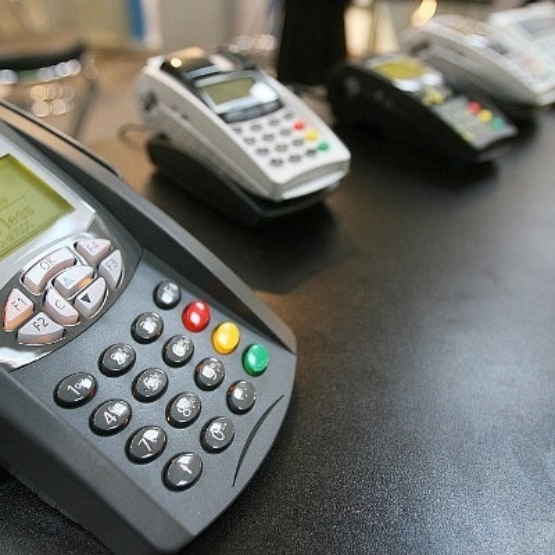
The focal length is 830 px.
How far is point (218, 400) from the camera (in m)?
0.419
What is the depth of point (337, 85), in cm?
75.4
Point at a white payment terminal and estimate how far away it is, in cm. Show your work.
Pixel: (237, 133)
Edges: (140, 75), (329, 192)
Size in the image = sqrt((329 - 140)^2 + (192 - 75)^2) = 222 px
Physical size: about 16.0 cm
Distance = focal length * physical size / size in the image = 830 * 16.0 / 222 = 59.8 cm
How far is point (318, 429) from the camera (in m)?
0.448
